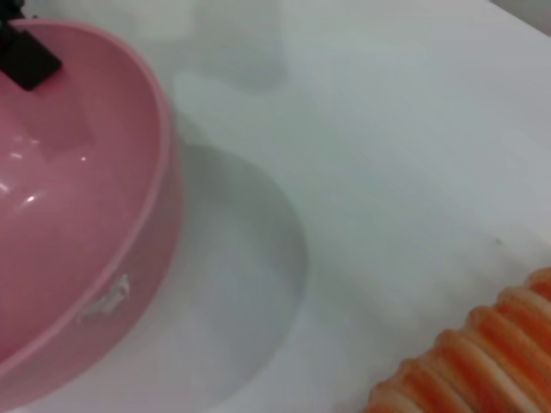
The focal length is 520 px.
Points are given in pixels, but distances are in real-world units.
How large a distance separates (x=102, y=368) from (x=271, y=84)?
0.162 metres

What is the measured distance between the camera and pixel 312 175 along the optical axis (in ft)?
0.813

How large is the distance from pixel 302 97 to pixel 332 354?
0.441 feet

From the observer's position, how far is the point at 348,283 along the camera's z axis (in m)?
0.219

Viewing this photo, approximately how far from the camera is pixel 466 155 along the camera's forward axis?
24.7 cm

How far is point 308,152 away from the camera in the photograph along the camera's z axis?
0.836 ft

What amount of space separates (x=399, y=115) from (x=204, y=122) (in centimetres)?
9.9

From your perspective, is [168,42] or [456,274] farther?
[168,42]

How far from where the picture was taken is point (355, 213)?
236 millimetres

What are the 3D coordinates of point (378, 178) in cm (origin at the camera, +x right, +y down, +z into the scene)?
(4.5, -1.4, 24.5)

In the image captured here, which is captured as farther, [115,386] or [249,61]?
[249,61]

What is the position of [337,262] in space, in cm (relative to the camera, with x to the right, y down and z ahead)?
(2.4, 2.4, 22.4)

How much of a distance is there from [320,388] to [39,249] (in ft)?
0.457

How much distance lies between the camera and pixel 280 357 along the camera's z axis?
8.04 inches

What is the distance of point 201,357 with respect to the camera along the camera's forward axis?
0.676 feet

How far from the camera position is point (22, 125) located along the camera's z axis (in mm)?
254

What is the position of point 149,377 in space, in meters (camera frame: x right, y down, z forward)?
(-0.051, 0.066, 0.204)

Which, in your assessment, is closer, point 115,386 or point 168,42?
point 115,386

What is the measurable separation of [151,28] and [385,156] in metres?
0.159

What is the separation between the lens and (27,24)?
0.223 m
